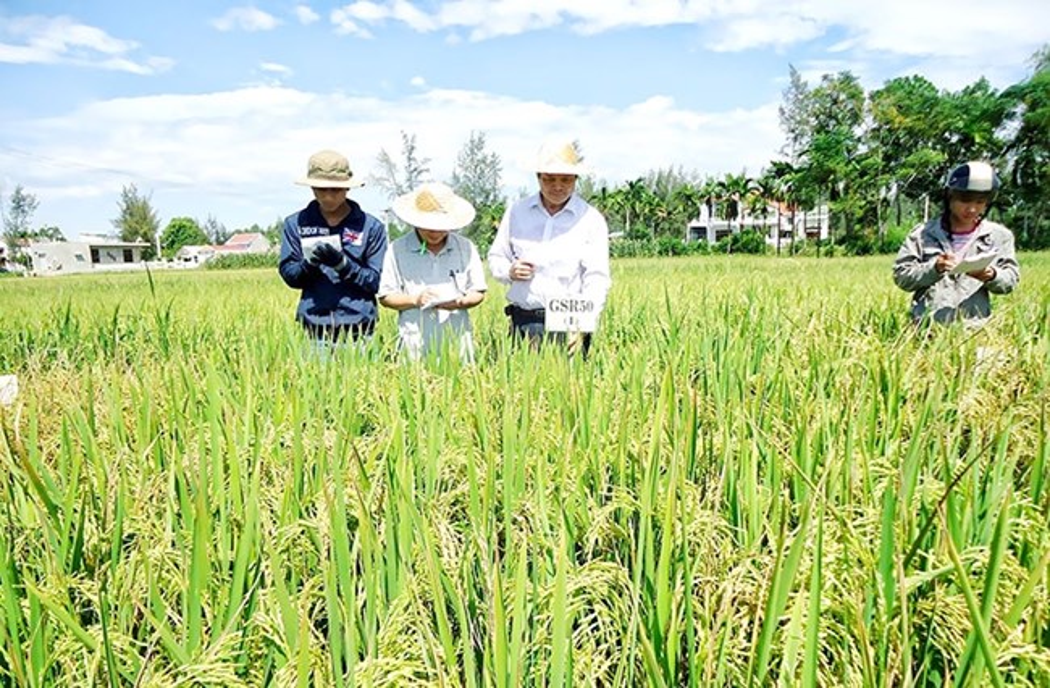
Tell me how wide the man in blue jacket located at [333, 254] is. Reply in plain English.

0.51 m

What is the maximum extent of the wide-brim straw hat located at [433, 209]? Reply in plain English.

It's about 0.37 m long.

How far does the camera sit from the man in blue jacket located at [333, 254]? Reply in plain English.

3.93 m from the camera.

